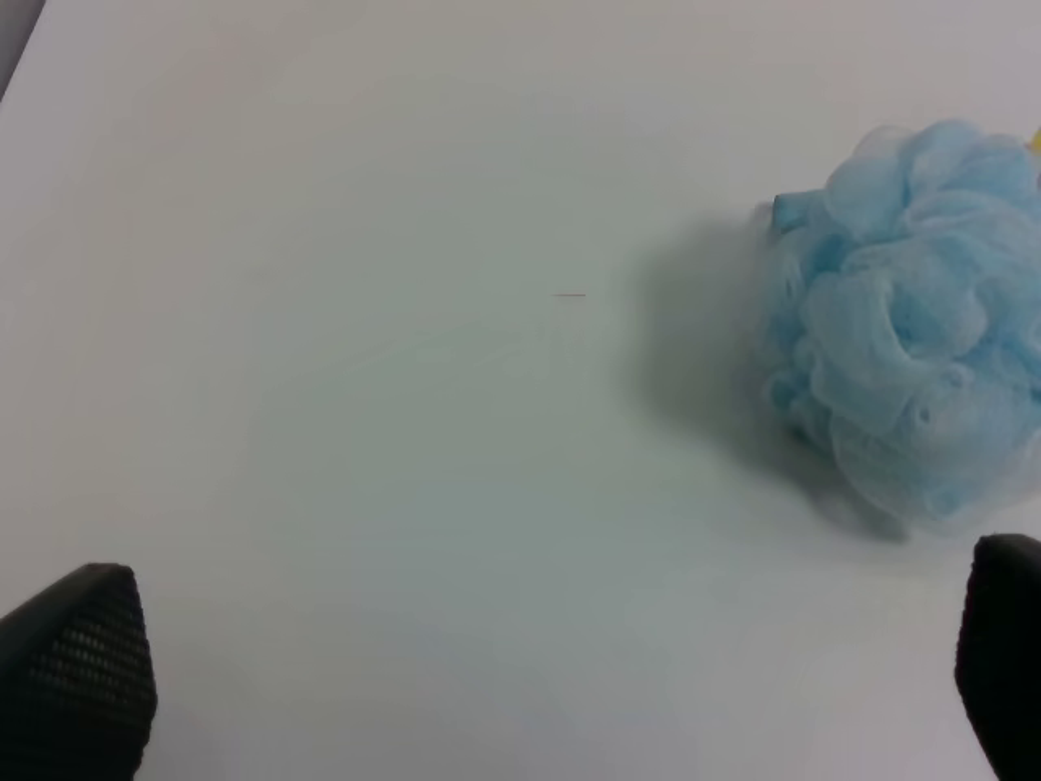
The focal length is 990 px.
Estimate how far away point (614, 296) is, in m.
0.454
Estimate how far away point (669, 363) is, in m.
0.435
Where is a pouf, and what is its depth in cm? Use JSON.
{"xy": [903, 392], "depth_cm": 33.3}
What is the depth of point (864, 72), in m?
0.550
